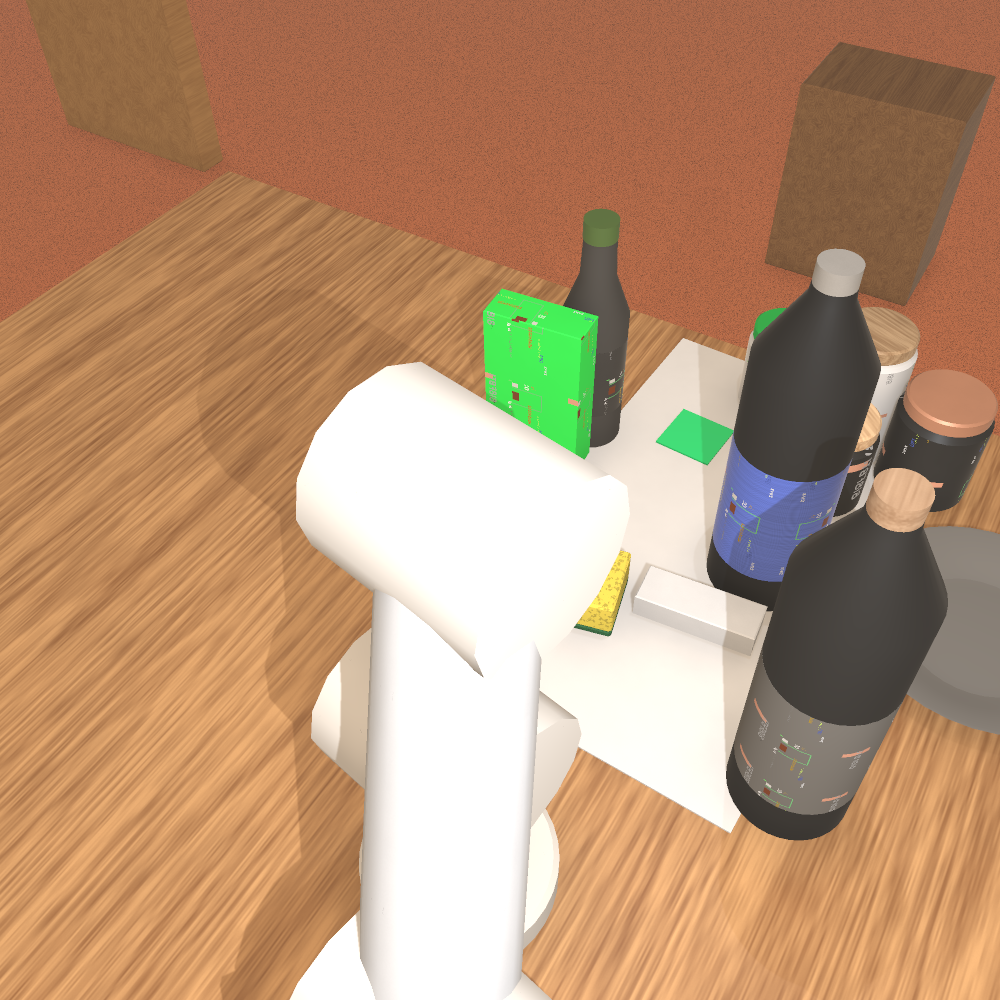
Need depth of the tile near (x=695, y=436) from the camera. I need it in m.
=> The depth is 0.988 meters.
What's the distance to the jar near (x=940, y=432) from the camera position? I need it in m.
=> Looks like 0.850 meters.
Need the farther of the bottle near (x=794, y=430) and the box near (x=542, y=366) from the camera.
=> I think the box.
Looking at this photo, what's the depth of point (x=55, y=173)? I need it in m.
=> I'd estimate 3.104 meters.
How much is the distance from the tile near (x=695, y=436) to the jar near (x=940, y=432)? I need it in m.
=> My estimate is 0.224 meters.
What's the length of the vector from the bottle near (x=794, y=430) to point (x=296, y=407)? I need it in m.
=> Estimated: 0.525 meters.
